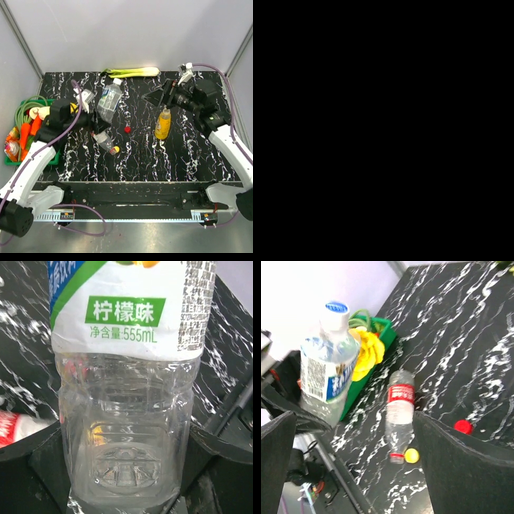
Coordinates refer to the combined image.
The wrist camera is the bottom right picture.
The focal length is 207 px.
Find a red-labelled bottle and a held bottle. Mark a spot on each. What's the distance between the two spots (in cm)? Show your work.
Red-labelled bottle: at (401, 403), depth ~ 49.1 cm
Held bottle: at (327, 366), depth ~ 23.6 cm
Gap in the image plane ~ 15.0 cm
Depth gap = 49.1 - 23.6 = 25.5 cm
Distance = sqrt(gap in the image plane**2 + depth gap**2) = sqrt(15.0**2 + 25.5**2) = 29.6 cm
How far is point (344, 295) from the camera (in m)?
0.777
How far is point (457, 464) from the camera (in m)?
0.083
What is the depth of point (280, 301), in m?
0.685
